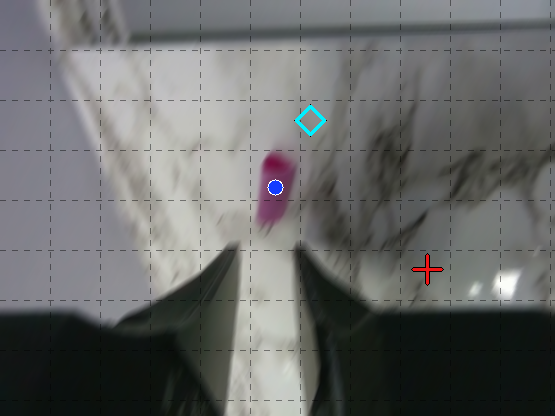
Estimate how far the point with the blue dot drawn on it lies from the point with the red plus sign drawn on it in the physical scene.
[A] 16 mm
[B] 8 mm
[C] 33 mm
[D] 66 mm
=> [D]
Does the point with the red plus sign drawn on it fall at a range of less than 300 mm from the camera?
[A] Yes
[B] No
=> [A]
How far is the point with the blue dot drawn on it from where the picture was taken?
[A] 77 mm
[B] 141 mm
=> [B]
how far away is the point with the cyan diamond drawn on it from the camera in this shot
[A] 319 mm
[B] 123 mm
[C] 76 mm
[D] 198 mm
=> [B]
